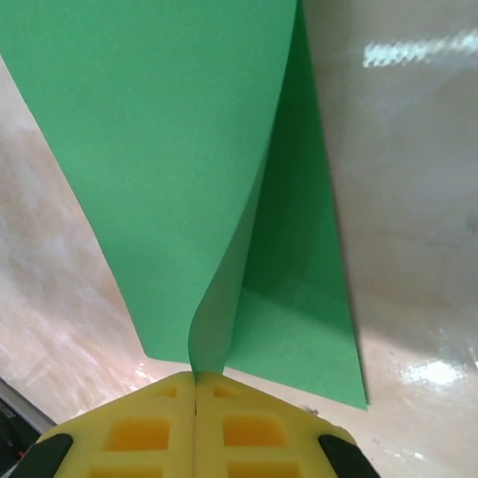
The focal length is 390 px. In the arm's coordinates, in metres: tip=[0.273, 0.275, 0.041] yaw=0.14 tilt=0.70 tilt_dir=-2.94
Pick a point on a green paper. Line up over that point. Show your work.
Green paper: pixel (151, 95)
Spot straight below the gripper: (263, 328)
Gap right in the picture ≈ -0.037 m
Gap up in the picture ≈ 0.061 m
Picture right, in the arm's axes = (cos(yaw), sin(yaw)) = (cos(0.14), sin(0.14)) = (0.990, 0.140)
Picture up, in the arm's axes = (-sin(yaw), cos(yaw)) = (-0.140, 0.990)
Move = gap right × picture right + gap up × picture up = -0.037 × (0.990, 0.140) + 0.061 × (-0.140, 0.990) = (-0.045, 0.055) m
Goal = tip + move = (0.273, 0.275) + (-0.045, 0.055) = (0.228, 0.330) m
Distance to move = √((-0.045)² + 0.055²) = 0.071 m
Lined up to begin with (within 0.02 m)? 0.071 ≥ 0.02, so no
